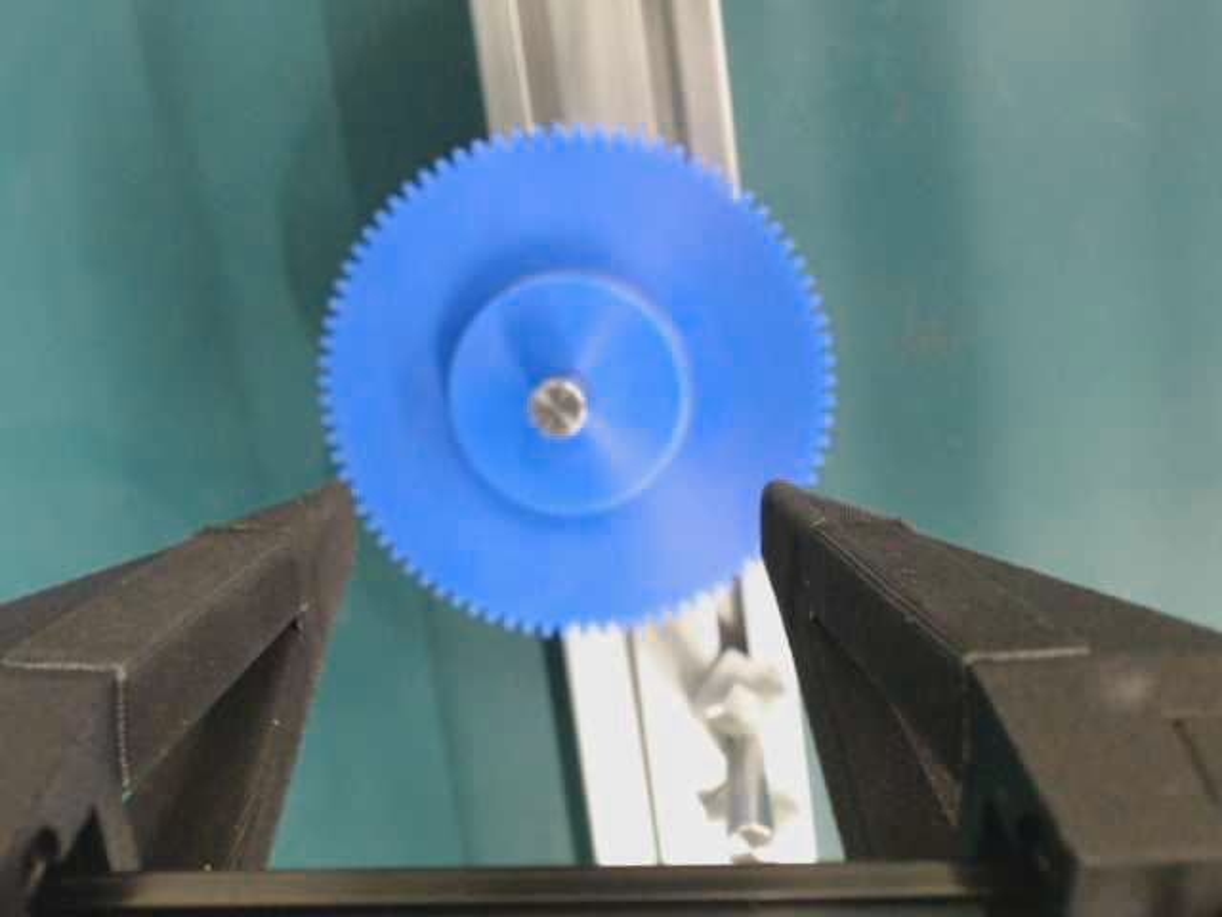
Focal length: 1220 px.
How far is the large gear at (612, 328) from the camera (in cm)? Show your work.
True size ≈ 12.0 cm
Edges: (415, 572), (729, 184)
Size in the image = √((729 − 415)² + (572 − 184)²) = 499 px
Distance = focal length × true size / size in the image = 1220 × 12.0 / 499 = 29.3 cm
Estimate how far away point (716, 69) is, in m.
0.29
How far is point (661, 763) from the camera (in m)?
0.33
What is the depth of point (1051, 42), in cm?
30.9
